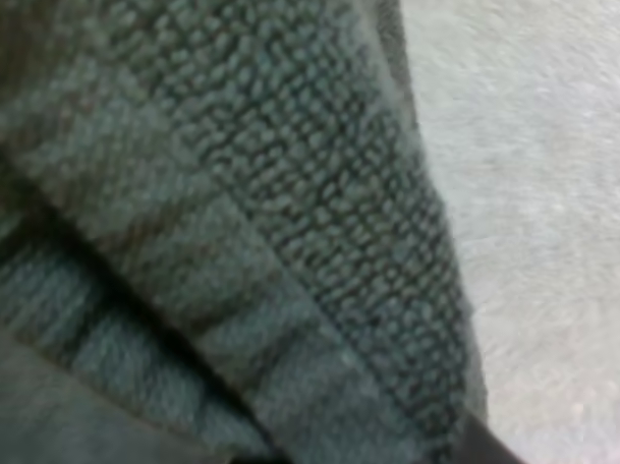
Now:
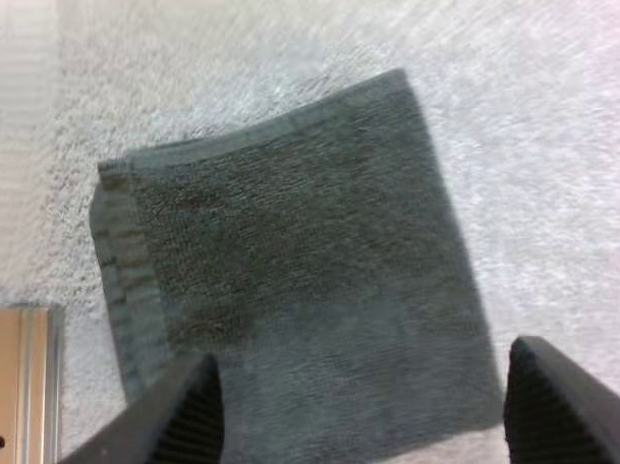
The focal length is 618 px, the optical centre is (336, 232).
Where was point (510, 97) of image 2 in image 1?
out of view
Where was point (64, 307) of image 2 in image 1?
out of view
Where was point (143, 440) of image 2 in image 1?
on the gripper
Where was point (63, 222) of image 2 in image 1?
out of view
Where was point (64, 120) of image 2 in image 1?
out of view
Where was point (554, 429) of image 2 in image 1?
on the gripper
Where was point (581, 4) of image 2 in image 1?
out of view
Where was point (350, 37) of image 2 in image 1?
out of view
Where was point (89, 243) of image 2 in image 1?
out of view
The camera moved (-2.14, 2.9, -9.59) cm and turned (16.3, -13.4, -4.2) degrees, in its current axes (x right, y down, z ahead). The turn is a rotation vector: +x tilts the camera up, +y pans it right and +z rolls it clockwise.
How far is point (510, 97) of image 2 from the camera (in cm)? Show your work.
In image 1: out of view, so can't triangulate
Depth ≈ 28.8 cm
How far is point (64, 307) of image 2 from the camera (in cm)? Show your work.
In image 1: out of view, so can't triangulate
Depth ≈ 28.6 cm
